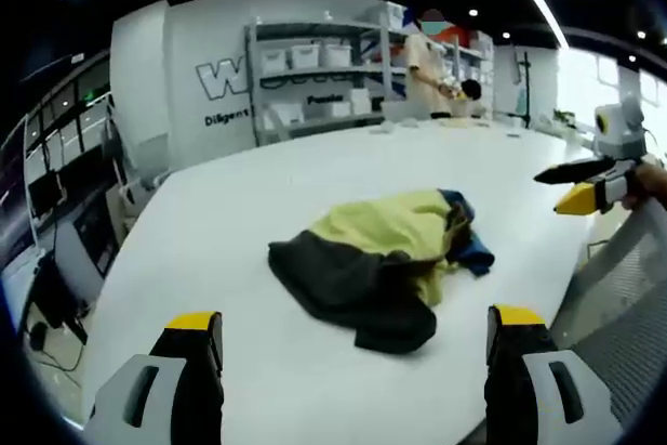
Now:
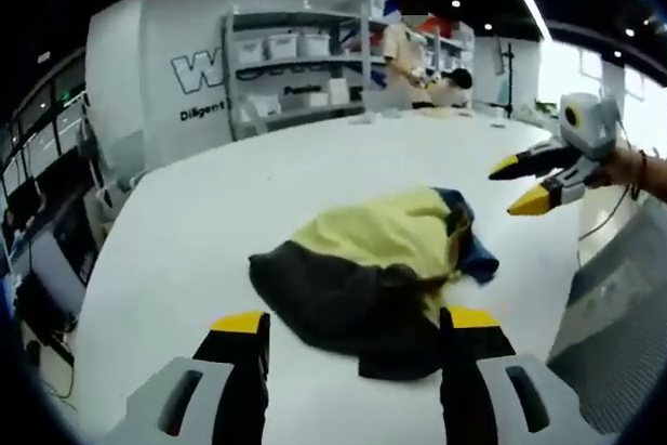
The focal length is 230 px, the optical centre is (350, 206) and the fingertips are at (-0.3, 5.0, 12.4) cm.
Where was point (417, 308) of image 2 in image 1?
[411, 289]
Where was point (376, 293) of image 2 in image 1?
[376, 276]
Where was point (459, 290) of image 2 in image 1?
[455, 280]
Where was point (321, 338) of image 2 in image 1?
[326, 312]
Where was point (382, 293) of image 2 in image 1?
[380, 274]
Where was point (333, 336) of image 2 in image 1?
[336, 311]
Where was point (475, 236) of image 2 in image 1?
[473, 232]
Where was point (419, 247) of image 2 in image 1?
[418, 238]
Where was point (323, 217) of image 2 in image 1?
[336, 211]
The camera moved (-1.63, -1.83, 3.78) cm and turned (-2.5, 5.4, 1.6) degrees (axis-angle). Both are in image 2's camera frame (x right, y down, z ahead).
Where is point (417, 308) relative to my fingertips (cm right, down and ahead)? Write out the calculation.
Match in image 1: (411, 289)
Lens distortion: too large to triangulate
Depth ≈ 18.6 cm
Right of the camera ≈ 6.1 cm
Down from the camera ≈ 9.2 cm
From the fingertips = (right, down, depth) − fingertips = (6.1, 9.2, 18.6) − (-0.3, 5.0, 12.4) = (6.4, 4.2, 6.2) cm
Is that point where the fingertips would close? no
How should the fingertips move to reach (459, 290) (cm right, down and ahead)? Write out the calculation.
Match in image 1: (455, 280)
Lens distortion: too large to triangulate
Depth ≈ 22.4 cm
Right of the camera ≈ 12.3 cm
Down from the camera ≈ 9.5 cm
From the fingertips = (right, down, depth) − fingertips = (12.3, 9.5, 22.4) − (-0.3, 5.0, 12.4) = (12.6, 4.5, 10.0) cm
Is that point where the fingertips would close? no
